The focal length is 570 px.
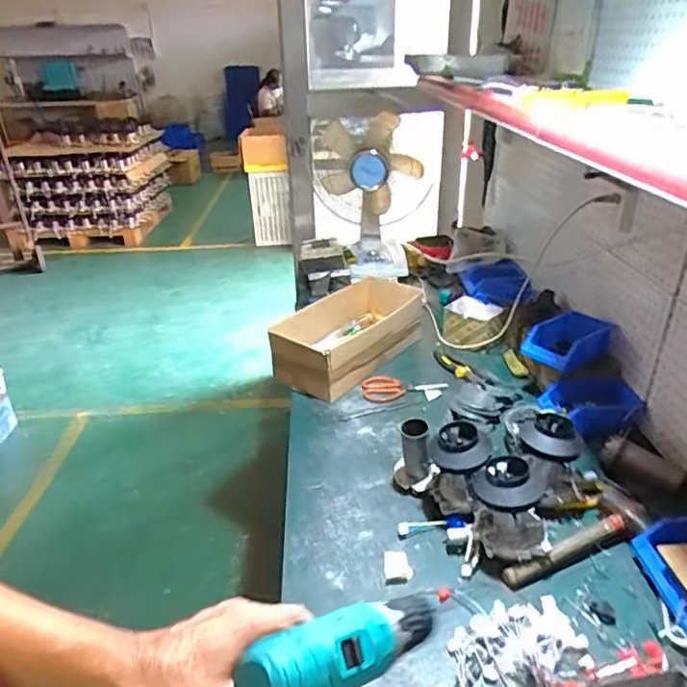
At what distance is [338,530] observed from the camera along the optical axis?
100.7 centimetres

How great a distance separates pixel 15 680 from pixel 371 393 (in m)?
1.074

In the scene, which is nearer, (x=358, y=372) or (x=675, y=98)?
(x=675, y=98)

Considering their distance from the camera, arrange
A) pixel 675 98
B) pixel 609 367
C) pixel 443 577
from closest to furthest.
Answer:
pixel 443 577
pixel 675 98
pixel 609 367

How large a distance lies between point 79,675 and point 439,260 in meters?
1.794

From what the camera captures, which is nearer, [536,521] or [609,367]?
[536,521]

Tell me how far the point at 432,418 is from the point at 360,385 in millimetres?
213

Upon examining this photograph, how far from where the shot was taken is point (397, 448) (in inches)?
48.18

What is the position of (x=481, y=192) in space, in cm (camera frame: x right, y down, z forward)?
(57.3, -62.5, 236.2)

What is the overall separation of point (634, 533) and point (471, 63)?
1389mm

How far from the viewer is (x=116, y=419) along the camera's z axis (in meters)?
2.557

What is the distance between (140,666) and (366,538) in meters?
0.647

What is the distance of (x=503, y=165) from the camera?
2162 millimetres

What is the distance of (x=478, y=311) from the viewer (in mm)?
1622

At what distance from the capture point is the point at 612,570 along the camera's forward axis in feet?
2.947

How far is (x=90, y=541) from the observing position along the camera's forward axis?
6.803 ft

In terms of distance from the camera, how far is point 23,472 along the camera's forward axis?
2.339m

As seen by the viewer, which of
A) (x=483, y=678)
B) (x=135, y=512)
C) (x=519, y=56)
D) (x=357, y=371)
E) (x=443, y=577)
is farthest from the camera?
(x=135, y=512)

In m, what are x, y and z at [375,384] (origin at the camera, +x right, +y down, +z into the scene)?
(0.080, 0.101, 1.408)

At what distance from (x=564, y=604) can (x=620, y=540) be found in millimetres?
161

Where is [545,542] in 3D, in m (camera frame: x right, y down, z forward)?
(0.322, 0.318, 0.910)

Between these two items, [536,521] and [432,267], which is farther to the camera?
[432,267]

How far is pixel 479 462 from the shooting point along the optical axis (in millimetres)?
945
